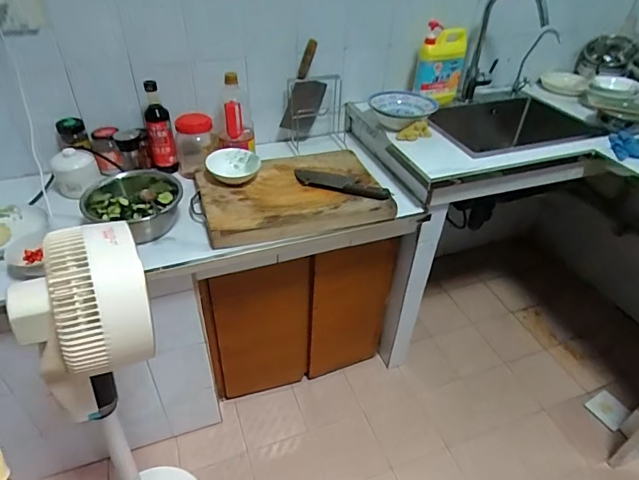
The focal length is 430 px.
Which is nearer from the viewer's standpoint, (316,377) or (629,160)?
(629,160)

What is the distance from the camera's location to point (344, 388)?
145.8 cm

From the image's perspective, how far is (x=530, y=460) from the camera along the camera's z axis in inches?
52.38

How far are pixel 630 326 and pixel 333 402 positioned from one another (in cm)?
137.1

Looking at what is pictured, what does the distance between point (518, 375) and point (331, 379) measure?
0.69m

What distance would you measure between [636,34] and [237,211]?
1669mm

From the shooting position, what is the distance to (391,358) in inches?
58.99

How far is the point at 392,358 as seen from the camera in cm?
150.3

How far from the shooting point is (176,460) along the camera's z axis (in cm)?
127.9

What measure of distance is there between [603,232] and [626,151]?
72.6 centimetres

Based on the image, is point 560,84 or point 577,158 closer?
point 577,158

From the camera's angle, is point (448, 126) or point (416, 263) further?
point (448, 126)

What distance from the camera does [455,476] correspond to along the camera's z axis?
128.7 centimetres

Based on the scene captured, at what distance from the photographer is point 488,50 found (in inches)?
52.96

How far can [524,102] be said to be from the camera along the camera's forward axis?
149.6 centimetres

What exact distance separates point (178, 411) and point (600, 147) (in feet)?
4.63

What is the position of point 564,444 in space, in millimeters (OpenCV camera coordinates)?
(771, 646, 1370)

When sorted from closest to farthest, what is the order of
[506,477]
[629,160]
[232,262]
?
[232,262] < [629,160] < [506,477]

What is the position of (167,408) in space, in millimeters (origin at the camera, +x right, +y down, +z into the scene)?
(-428, 473, 1219)

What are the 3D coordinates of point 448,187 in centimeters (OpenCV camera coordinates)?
(32.0, -13.0, 107.5)

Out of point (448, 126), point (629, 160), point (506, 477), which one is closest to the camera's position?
point (629, 160)

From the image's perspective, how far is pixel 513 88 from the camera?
4.809 feet

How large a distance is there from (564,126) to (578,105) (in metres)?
0.09
